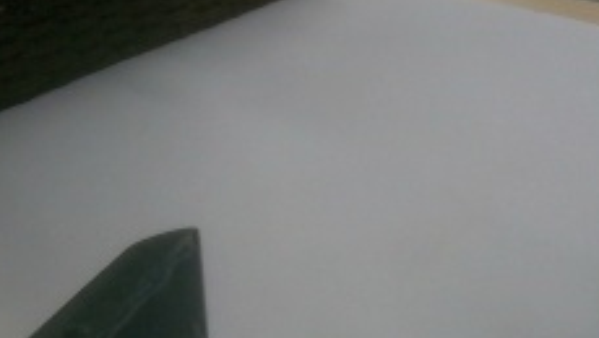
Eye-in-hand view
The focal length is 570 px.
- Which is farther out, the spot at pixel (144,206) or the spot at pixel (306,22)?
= spot at pixel (306,22)
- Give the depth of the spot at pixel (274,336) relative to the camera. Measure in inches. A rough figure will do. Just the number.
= 8
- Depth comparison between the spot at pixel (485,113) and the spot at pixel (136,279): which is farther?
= spot at pixel (485,113)
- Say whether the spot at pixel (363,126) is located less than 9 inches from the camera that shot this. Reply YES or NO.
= NO
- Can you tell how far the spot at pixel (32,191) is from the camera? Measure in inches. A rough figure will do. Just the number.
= 12
